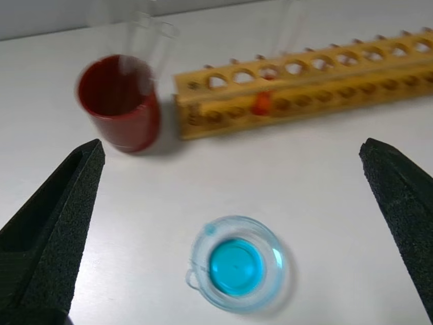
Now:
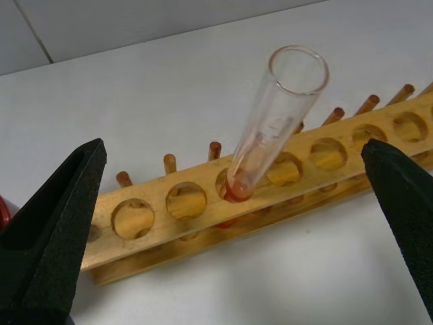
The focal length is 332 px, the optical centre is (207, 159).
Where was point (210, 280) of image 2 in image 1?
[248, 145]
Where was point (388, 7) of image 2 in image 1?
out of view
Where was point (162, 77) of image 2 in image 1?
[226, 30]
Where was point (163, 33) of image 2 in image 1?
[229, 2]
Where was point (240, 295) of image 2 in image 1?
[265, 154]
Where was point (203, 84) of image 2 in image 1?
[253, 36]
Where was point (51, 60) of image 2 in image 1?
[155, 14]
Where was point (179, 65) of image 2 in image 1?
[237, 23]
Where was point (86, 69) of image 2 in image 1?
[176, 21]
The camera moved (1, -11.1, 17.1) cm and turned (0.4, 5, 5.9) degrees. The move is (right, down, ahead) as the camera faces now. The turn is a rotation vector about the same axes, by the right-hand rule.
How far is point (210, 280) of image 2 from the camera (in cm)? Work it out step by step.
Same point in image 1: (248, 145)
Lens distortion: small
With the camera's turn undone = (248, 145) rotated by (-0.4, -5, -5.9) degrees = (217, 145)
Shift in y = 145 - 280 = -135 px
Pixels from centre = 145 - 159 = -14 px
Depth = (focal length * move down - pixels from centre * move ahead) / shift = (332 * (-11.1) - (-14) * 17.1) / (-135) = (-3685.2 - (-239.4)) / (-135) = -3445.8 / (-135) = 25.5 cm
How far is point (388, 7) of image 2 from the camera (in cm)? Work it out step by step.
Same point in image 1: out of view, so can't triangulate
Depth by eye: about 39.6 cm
